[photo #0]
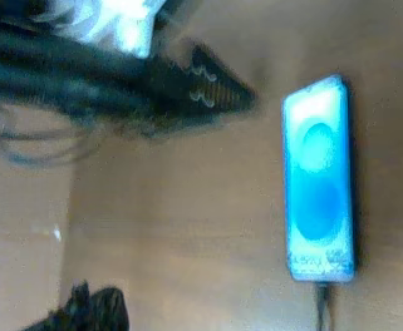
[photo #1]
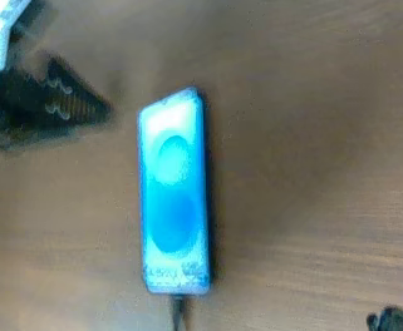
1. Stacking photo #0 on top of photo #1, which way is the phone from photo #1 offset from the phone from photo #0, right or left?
left
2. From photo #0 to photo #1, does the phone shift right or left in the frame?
left
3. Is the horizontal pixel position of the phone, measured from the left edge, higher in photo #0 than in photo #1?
yes
